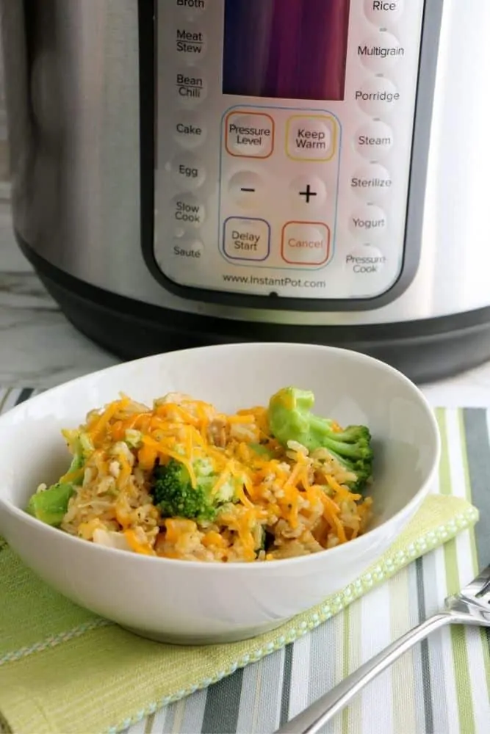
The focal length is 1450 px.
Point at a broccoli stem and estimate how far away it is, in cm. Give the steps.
Position in the image: (51, 503)
Edge pixels: (34, 517), (73, 486)
Size in the image = sqrt((73 - 34)^2 + (517 - 486)^2) = 50 px
Physical size ≈ 2.0 cm
Distance from the camera = focal length * physical size / size in the image = 1450 * 2.0 / 50 = 58.0 cm
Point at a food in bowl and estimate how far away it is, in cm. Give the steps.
Position in the image: (212, 481)
Edge pixels: (39, 487), (371, 478)
Size in the image = sqrt((371 - 39)^2 + (487 - 478)^2) = 332 px
Physical size ≈ 13.8 cm
Distance from the camera = focal length * physical size / size in the image = 1450 * 13.8 / 332 = 60.3 cm
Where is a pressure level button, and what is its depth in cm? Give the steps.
Position in the image: (249, 134)
Edge pixels: (225, 127), (273, 142)
Size in the image = sqrt((273 - 225)^2 + (142 - 127)^2) = 50 px
Physical size ≈ 2.4 cm
Distance from the camera = focal length * physical size / size in the image = 1450 * 2.4 / 50 = 69.6 cm
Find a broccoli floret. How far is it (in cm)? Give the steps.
Position in the image: (320, 432)
Edge pixels: (270, 399), (372, 467)
Size in the image = sqrt((372 - 270)^2 + (467 - 399)^2) = 123 px
Physical size ≈ 5.4 cm
Distance from the camera = focal length * physical size / size in the image = 1450 * 5.4 / 123 = 63.7 cm
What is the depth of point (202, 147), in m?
0.697
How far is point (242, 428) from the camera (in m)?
0.637
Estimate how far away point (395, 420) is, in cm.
65.6
